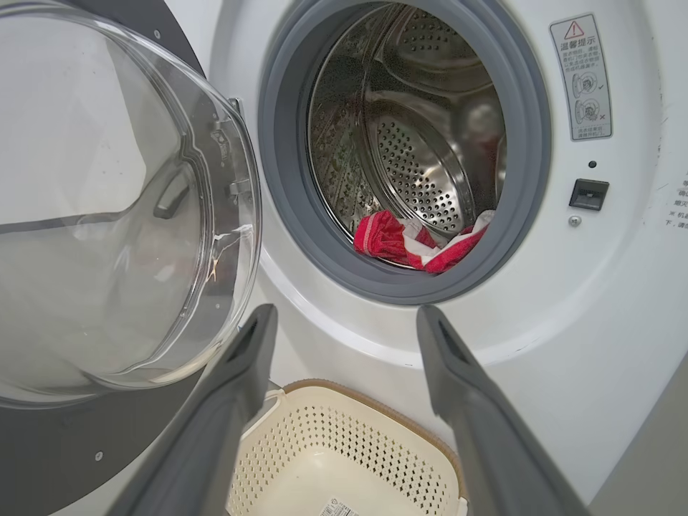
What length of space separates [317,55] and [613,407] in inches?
18.70

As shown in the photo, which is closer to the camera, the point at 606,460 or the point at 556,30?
the point at 556,30

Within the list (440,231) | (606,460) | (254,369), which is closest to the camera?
(254,369)

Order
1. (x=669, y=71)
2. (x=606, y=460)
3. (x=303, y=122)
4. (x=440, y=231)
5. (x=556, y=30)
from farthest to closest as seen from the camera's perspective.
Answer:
(x=440, y=231) > (x=303, y=122) > (x=606, y=460) > (x=556, y=30) > (x=669, y=71)

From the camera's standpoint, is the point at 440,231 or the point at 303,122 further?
the point at 440,231

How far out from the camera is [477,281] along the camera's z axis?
1.168 feet

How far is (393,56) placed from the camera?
2.243ft

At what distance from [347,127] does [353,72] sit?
0.10m

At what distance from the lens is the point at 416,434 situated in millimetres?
458

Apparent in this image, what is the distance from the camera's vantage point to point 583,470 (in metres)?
0.34

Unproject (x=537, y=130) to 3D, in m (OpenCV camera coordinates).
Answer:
(0.148, -0.098, 0.279)

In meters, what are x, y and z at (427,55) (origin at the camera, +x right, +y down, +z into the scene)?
(0.146, -0.356, 0.648)

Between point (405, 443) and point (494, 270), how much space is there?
0.29 meters

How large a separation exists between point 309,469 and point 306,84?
0.58m

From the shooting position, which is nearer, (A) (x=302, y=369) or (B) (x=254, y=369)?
(B) (x=254, y=369)

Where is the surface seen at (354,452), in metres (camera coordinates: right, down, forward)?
(0.016, 0.319, 0.550)

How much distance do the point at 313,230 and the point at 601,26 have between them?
35.9 cm

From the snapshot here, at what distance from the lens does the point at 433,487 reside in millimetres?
455

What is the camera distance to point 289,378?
639 millimetres

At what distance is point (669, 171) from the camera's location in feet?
0.74

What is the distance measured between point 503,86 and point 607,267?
163 millimetres

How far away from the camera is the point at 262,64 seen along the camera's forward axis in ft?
1.37

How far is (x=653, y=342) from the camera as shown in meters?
0.27
